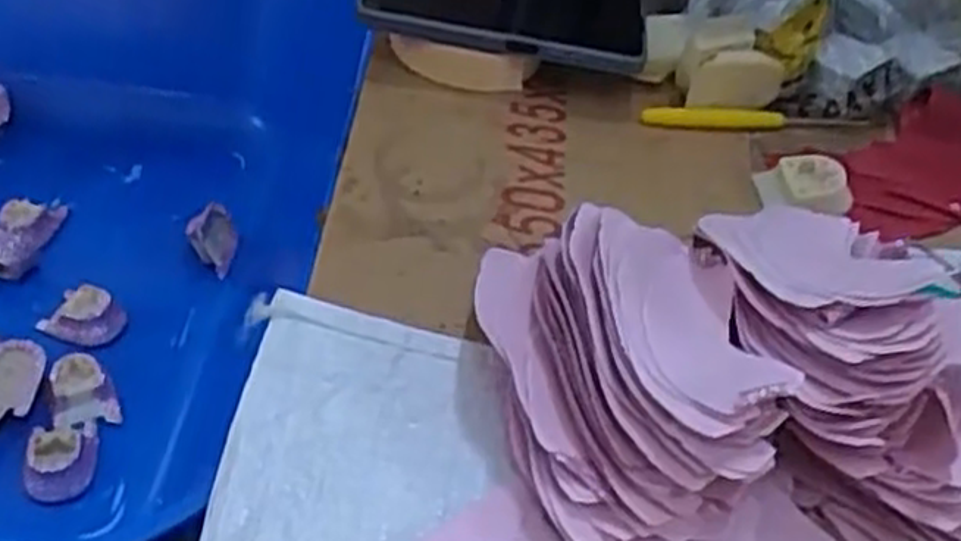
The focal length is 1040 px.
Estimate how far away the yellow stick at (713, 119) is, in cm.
58.2
